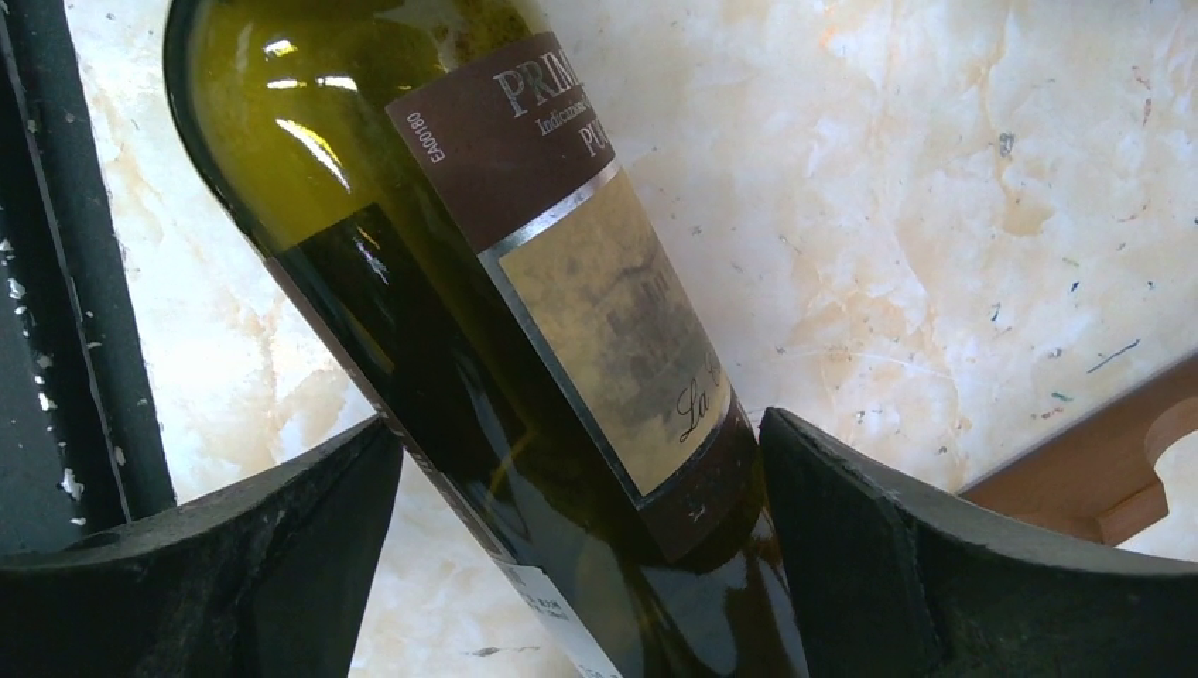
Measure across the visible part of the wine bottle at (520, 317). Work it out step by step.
Physical size: about 6.5 cm
Edge pixels: (375, 407), (654, 236)
Size in the image = sqrt((654 - 375)^2 + (407 - 236)^2) = 327 px
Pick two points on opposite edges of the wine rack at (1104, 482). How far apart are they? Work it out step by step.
Physical size: about 4.6 cm
Edge pixels: (1079, 423), (1142, 530)
Size in the image = sqrt((1142 - 1079)^2 + (530 - 423)^2) = 124 px
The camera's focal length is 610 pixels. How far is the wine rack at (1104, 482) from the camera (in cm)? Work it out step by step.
Depth = focal length * physical size / size in the image = 610 * 4.6 / 124 = 22.6 cm
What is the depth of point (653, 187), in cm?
17.9
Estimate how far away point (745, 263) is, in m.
0.192
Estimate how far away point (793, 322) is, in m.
0.201
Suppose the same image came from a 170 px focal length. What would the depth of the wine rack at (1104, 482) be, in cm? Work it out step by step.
Depth = focal length * physical size / size in the image = 170 * 4.6 / 124 = 6.3 cm
